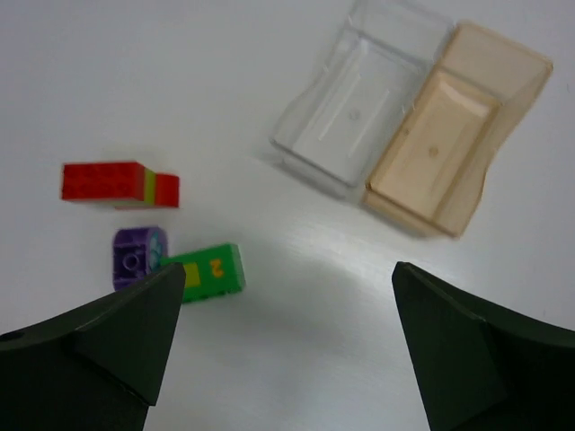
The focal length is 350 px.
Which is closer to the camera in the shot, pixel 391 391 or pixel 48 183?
pixel 391 391

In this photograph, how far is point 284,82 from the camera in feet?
1.15

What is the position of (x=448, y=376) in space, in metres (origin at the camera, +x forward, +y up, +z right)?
(0.099, -0.044, 0.044)

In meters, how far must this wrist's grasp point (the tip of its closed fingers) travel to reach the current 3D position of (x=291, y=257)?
0.18

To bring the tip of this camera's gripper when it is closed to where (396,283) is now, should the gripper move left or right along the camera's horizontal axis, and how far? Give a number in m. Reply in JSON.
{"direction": "right", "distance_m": 0.046}

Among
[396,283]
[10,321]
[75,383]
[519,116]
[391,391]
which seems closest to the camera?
[75,383]

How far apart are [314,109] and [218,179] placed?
11.4 centimetres

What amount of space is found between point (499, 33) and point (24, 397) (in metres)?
0.43

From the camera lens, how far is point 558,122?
32.6 centimetres

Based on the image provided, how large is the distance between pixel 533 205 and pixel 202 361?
33.2 centimetres

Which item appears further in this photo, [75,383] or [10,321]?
[10,321]

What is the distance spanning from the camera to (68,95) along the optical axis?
36.2 cm

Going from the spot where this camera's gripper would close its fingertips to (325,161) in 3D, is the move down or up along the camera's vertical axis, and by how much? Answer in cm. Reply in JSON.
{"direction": "up", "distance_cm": 7.7}

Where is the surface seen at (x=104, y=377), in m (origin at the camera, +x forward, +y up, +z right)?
(0.087, -0.039, -0.047)

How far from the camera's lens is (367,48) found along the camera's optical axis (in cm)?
34.8

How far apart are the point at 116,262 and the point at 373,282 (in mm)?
223

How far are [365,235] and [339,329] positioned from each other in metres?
0.09

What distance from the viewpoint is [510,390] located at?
0.233ft

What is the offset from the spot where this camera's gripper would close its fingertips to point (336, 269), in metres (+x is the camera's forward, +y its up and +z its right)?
(0.173, -0.024, 0.041)

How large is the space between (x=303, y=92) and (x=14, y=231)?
317 millimetres

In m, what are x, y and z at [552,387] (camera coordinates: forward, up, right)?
(0.060, -0.029, 0.044)

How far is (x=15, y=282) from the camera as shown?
34.0 centimetres

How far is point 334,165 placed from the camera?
33.4 centimetres

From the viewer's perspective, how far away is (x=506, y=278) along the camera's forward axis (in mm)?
311

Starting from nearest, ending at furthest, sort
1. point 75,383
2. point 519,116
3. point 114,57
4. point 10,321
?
point 75,383 → point 519,116 → point 10,321 → point 114,57

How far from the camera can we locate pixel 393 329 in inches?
12.27
